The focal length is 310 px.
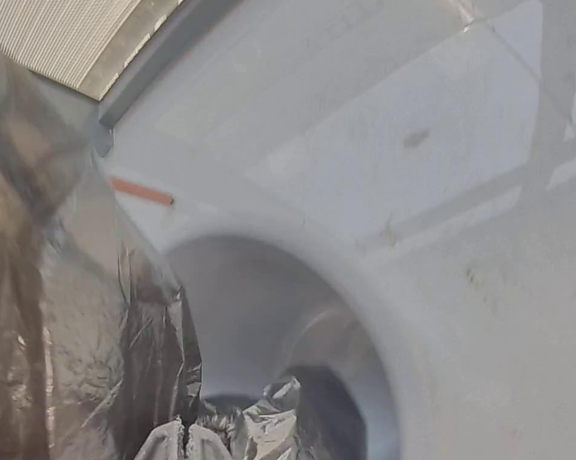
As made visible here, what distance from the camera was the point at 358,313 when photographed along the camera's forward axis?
357 mm

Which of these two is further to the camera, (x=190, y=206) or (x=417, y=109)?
(x=190, y=206)

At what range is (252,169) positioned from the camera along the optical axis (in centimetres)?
49.6

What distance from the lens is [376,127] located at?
41.3 cm

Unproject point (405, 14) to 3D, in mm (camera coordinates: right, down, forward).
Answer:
(189, -311, 430)

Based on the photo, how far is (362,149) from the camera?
0.415 m

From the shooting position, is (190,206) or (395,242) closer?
(395,242)

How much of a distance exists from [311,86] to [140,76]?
20.30 inches

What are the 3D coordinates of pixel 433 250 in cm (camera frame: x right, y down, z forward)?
(15.6, 1.9, 34.0)

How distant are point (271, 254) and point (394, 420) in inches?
9.91

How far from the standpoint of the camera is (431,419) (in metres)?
0.282

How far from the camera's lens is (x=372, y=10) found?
18.00 inches

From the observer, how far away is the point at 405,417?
294 mm

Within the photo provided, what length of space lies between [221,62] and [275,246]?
43.0 centimetres

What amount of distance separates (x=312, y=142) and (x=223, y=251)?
20.6 centimetres

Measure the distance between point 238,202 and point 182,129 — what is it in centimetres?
26.2

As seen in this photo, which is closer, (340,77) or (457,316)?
(457,316)

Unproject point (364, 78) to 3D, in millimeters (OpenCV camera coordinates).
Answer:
(115, -211, 441)

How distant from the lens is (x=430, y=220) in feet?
1.149

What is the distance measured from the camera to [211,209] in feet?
1.695

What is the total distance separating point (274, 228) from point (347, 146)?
14.5cm
